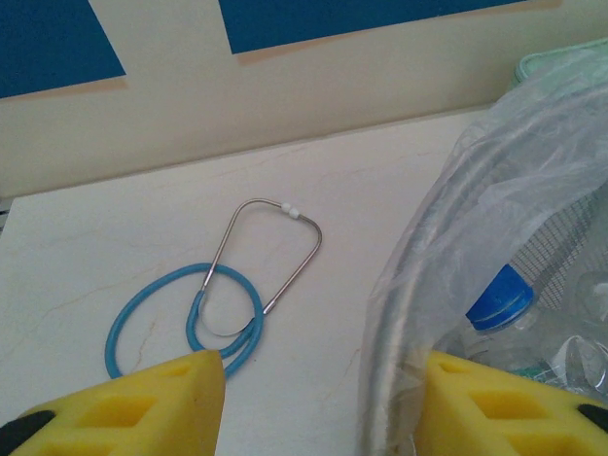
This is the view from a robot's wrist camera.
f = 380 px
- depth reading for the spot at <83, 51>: 16.0 inches.
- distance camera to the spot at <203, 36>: 16.5 inches.
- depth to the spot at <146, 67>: 17.1 inches.
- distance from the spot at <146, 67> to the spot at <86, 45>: 2.4 inches.
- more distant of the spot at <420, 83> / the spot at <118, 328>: The spot at <420, 83>.
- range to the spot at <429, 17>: 17.8 inches.
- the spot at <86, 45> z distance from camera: 15.9 inches.
